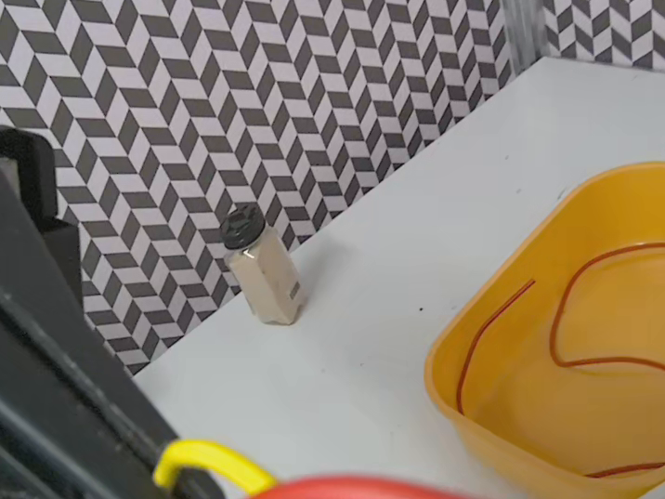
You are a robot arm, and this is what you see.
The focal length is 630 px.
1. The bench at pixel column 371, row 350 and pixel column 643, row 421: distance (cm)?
~21.9 cm.
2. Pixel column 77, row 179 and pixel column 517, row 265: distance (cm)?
~42.3 cm.
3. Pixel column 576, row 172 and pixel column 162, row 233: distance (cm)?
~42.6 cm.
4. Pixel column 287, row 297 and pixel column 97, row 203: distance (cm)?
~21.9 cm.
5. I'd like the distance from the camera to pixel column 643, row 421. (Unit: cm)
~43.2 cm.
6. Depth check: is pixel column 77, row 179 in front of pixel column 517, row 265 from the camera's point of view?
No.
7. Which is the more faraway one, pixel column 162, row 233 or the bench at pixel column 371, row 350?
Pixel column 162, row 233.
